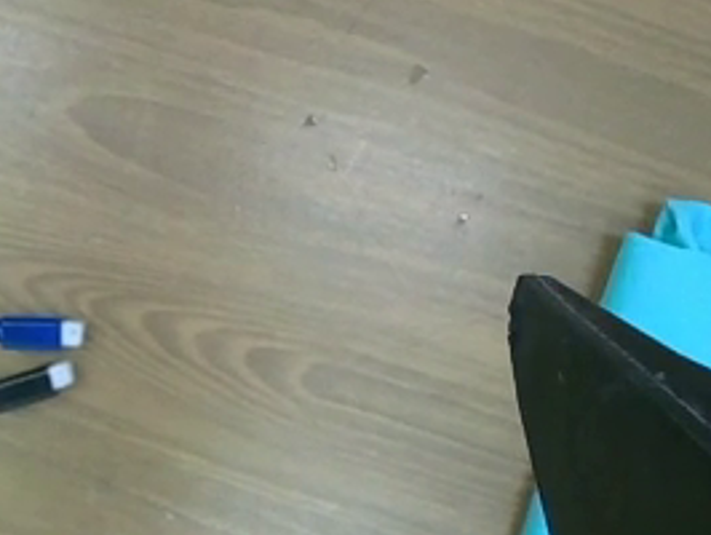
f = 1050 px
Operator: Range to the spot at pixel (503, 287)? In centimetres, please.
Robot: 42.3
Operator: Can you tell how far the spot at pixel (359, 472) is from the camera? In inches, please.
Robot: 16.4
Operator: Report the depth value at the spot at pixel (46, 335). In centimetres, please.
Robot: 38.5
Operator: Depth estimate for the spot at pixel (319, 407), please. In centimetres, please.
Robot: 41.3
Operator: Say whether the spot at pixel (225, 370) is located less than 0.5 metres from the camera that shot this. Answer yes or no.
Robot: Yes.
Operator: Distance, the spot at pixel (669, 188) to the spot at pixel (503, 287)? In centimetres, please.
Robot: 7.9
